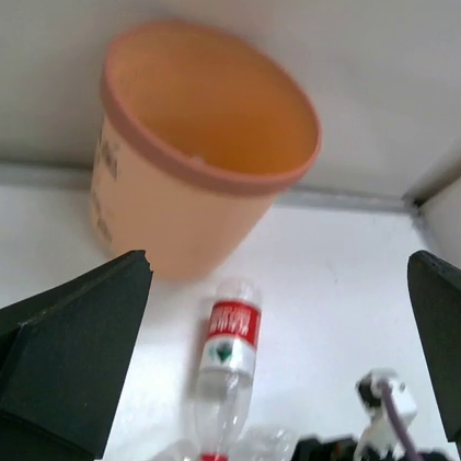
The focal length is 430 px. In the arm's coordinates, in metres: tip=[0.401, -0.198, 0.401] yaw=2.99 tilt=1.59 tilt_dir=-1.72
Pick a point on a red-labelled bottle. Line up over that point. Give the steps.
Red-labelled bottle: at (228, 343)
Going straight down, the gripper lands at: (101, 459)
Offset right in the image ~ 0.102 m
Offset up in the image ~ 0.120 m
Image right, in the arm's axes = (cos(yaw), sin(yaw)) = (cos(2.99), sin(2.99)) = (-0.989, 0.151)
Image up, in the arm's axes = (-sin(yaw), cos(yaw)) = (-0.151, -0.989)
Move = offset right * image right + offset up * image up = 0.102 * (-0.989, 0.151) + 0.120 * (-0.151, -0.989) = (-0.119, -0.103) m
New position = tip + move = (0.401, -0.198) + (-0.119, -0.103) = (0.282, -0.301) m
Length of the move = sqrt((-0.119)**2 + (-0.103)**2) = 0.157 m
Lined up already (within 0.02 m)? 0.157 >= 0.02, so no
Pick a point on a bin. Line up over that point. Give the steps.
Bin: at (193, 161)
Going straight down, the gripper lands at: (101, 459)
Offset right in the image ~ -0.010 m (as if seen from straight overhead; perspective puts the point's pixel right of the landing spot)
Offset up in the image ~ 0.193 m
Image right, in the arm's axes = (cos(yaw), sin(yaw)) = (cos(2.99), sin(2.99)) = (-0.989, 0.151)
Image up, in the arm's axes = (-sin(yaw), cos(yaw)) = (-0.151, -0.989)
Move = offset right * image right + offset up * image up = -0.010 * (-0.989, 0.151) + 0.193 * (-0.151, -0.989) = (-0.019, -0.192) m
New position = tip + move = (0.401, -0.198) + (-0.019, -0.192) = (0.382, -0.390) m
Length of the move = sqrt((-0.019)**2 + (-0.192)**2) = 0.193 m
Lined up already (within 0.02 m)? 0.193 >= 0.02, so no
